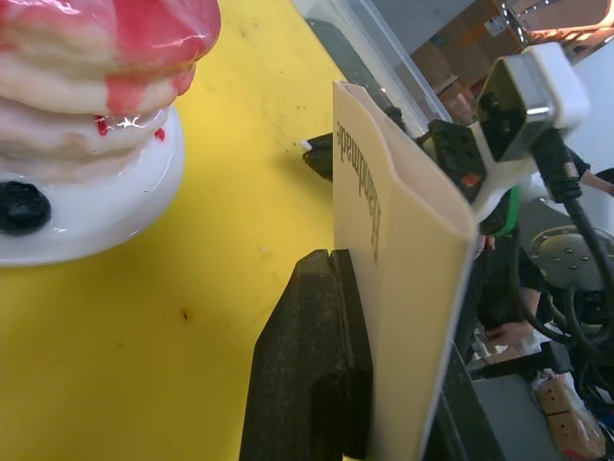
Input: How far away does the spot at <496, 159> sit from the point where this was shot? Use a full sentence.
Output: From the lens, the spot at <496, 159> is about 20.0 centimeters away.
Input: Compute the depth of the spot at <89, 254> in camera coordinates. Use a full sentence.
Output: From the lens, the spot at <89, 254> is about 10.4 centimeters away.
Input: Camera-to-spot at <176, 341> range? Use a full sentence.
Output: Relative to the camera, the spot at <176, 341> sits at a depth of 12.5 centimeters.
